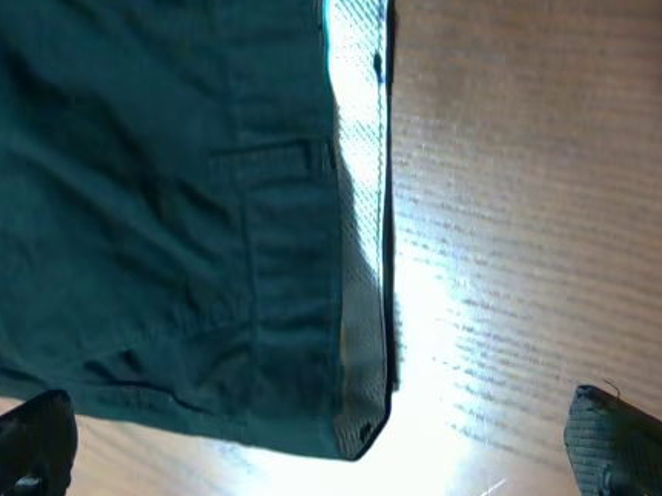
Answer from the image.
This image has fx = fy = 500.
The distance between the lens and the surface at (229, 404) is 201 mm.
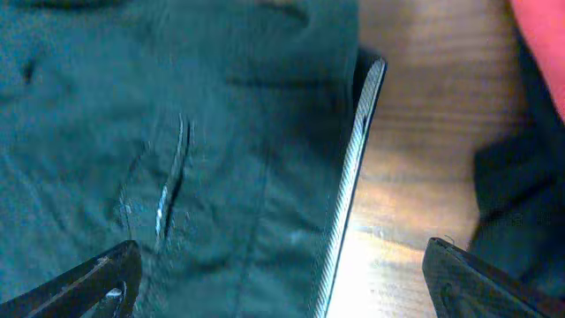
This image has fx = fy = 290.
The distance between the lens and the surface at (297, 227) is 171 mm.
